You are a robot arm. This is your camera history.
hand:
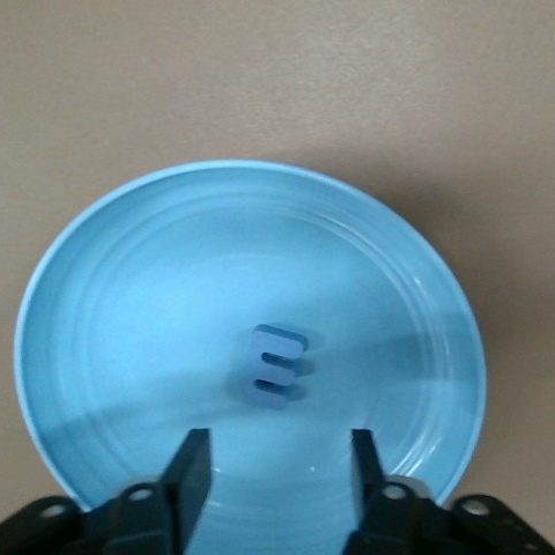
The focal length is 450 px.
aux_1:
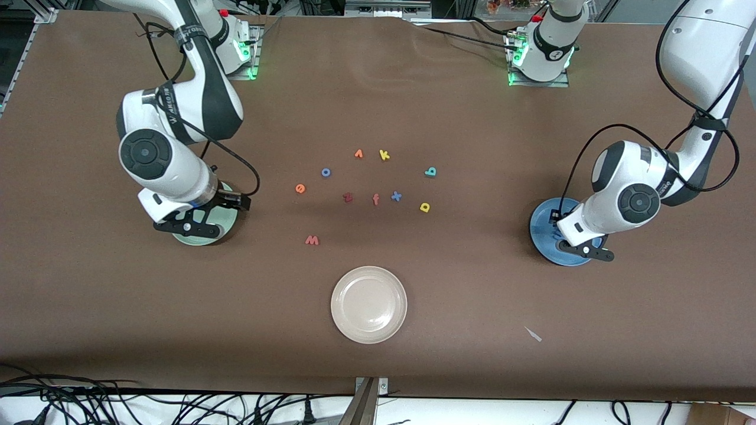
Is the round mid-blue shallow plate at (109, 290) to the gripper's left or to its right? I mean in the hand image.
Left
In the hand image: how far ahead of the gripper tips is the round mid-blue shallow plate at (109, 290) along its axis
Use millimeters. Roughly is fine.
35 millimetres
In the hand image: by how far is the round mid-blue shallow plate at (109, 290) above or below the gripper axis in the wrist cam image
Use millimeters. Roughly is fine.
Up: 56 millimetres
